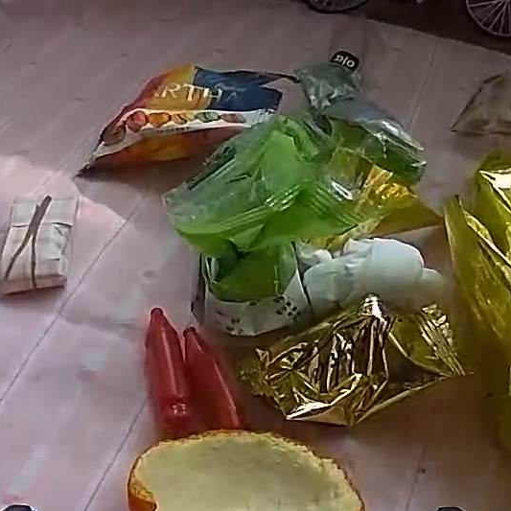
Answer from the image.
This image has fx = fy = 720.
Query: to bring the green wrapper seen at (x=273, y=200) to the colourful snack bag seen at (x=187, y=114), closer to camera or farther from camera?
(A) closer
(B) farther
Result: (B)
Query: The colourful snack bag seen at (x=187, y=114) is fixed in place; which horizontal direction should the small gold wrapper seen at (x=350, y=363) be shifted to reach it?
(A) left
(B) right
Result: (A)
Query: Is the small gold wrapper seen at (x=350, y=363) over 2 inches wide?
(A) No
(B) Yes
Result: (A)
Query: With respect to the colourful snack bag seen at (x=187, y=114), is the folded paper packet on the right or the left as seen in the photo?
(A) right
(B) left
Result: (B)
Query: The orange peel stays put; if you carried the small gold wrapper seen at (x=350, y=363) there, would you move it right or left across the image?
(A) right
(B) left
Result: (B)
